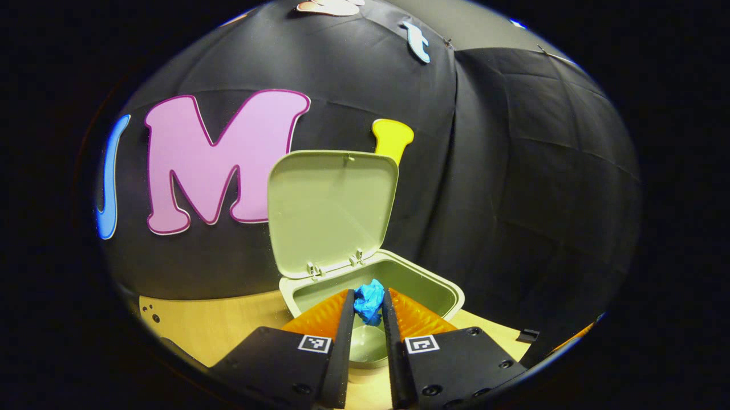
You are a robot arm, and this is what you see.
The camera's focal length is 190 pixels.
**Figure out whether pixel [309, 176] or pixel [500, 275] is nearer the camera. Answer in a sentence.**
Measured from the camera, the closer of pixel [500, 275] and pixel [309, 176] is pixel [309, 176].

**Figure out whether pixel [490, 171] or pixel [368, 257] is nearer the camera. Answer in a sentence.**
Measured from the camera, the closer of pixel [368, 257] and pixel [490, 171] is pixel [368, 257].

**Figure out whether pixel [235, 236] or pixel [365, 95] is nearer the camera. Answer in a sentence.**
Measured from the camera, the closer of pixel [365, 95] and pixel [235, 236] is pixel [235, 236].

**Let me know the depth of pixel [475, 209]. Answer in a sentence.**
By my estimate, pixel [475, 209] is 26.1 inches from the camera.

